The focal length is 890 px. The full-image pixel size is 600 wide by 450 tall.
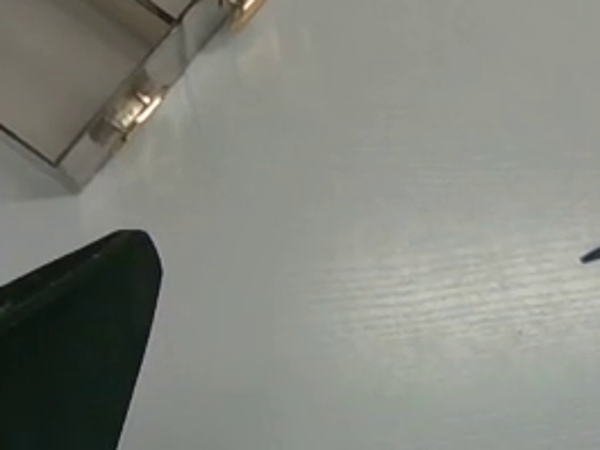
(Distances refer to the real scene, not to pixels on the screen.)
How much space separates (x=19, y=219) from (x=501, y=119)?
0.786 feet

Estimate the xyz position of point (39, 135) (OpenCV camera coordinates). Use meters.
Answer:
(-0.119, -0.043, 0.437)

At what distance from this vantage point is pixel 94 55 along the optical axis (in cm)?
44.5

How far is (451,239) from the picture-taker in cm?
44.7

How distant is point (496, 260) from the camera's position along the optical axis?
44.7 centimetres

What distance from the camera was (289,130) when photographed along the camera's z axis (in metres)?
0.450

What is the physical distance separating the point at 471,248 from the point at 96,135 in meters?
0.187

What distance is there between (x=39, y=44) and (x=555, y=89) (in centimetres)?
26.2

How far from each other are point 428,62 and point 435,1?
0.036 metres

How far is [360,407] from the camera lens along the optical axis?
16.93 inches

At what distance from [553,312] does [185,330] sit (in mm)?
181

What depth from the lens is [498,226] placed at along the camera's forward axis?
0.450 metres

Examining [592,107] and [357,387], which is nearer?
[357,387]

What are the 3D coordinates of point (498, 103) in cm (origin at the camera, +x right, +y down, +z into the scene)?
(10.6, -6.5, 46.1)

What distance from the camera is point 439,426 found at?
43.1 cm

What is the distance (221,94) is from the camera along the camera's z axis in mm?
450

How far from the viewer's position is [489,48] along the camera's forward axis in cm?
46.6

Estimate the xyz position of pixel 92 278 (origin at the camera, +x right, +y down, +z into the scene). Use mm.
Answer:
(-29, 7, 133)

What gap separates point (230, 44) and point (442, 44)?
0.110 meters
